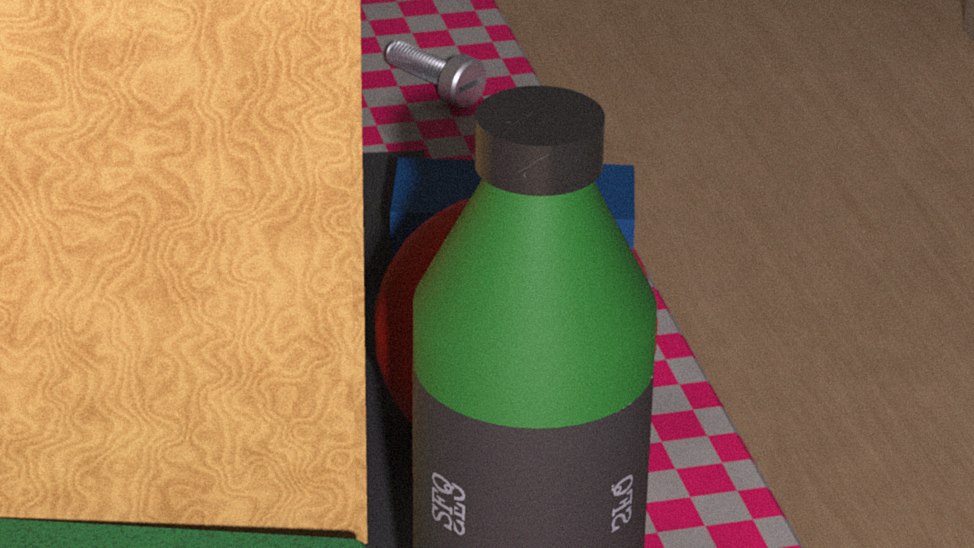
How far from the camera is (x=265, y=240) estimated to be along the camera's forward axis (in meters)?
0.690

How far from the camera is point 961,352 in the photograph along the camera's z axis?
1989 mm

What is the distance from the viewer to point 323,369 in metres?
0.713

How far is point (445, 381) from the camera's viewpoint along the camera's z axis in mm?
629

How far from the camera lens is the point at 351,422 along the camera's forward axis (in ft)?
2.374

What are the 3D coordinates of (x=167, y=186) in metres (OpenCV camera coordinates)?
(-0.081, -0.022, 0.678)

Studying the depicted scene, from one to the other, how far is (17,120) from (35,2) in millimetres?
33

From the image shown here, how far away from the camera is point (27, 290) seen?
687 mm

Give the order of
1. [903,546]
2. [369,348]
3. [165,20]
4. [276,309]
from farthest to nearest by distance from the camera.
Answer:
[903,546] > [369,348] > [276,309] > [165,20]

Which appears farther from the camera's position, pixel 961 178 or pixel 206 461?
pixel 961 178

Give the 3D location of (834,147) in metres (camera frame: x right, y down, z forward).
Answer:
(0.295, -0.108, 2.262)

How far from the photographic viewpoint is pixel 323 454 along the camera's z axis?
72.8 centimetres

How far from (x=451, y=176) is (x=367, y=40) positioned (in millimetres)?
167

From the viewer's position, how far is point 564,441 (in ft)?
2.060

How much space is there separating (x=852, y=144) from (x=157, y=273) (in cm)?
162.8

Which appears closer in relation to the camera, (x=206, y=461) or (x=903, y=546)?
(x=206, y=461)

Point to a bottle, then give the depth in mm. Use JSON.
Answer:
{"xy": [533, 345], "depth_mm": 616}

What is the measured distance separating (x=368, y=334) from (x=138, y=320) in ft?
0.515
